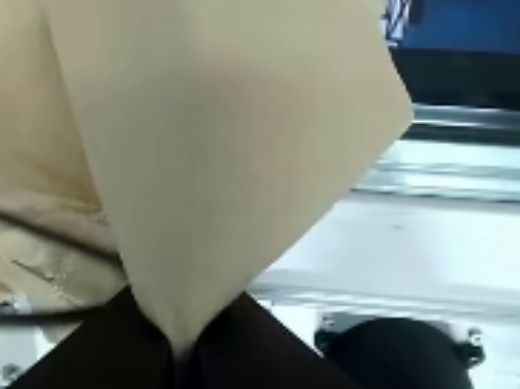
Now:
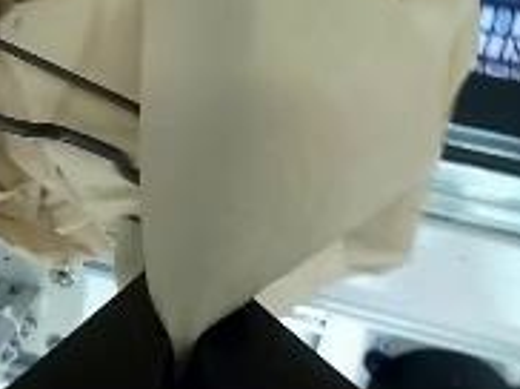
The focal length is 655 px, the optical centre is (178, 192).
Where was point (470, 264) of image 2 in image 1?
[399, 231]
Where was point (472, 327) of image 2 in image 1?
[413, 292]
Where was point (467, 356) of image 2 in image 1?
[412, 321]
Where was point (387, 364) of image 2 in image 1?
[335, 341]
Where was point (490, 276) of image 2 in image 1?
[420, 239]
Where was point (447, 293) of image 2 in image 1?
[383, 263]
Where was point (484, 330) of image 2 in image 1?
[424, 293]
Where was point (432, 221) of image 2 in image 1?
[357, 195]
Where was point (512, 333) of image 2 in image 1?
[451, 291]
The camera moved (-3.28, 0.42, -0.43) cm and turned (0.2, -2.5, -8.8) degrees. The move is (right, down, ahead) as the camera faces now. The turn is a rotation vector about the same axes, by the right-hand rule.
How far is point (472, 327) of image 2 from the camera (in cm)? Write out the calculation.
Match in image 1: (413, 292)
Lens distortion: small
With the camera's turn undone = (413, 292) rotated by (-0.2, 2.5, 8.8) degrees = (427, 334)
Shift in x = 427 - 472 = -45 px
Pixels from centre = 427 - 178 = 249 px
Depth = (focal length × move right - pixels from centre × move ahead) / shift = (655 × (-3.28) - 249 × (-0.43)) / (-45) = (-2148.4 - (-107.07)) / (-45) = -2041.33 / (-45) = 45.4 cm
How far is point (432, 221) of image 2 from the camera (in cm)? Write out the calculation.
Match in image 1: (357, 195)
Lens distortion: small
With the camera's turn undone = (357, 195) rotated by (-0.2, 2.5, 8.8) degrees = (385, 227)
Shift in x = 385 - 432 = -47 px
Pixels from centre = 385 - 178 = 207 px
Depth = (focal length × move right - pixels from centre × move ahead) / shift = (655 × (-3.28) - 207 × (-0.43)) / (-47) = (-2148.4 - (-89.01)) / (-47) = -2059.39 / (-47) = 43.8 cm
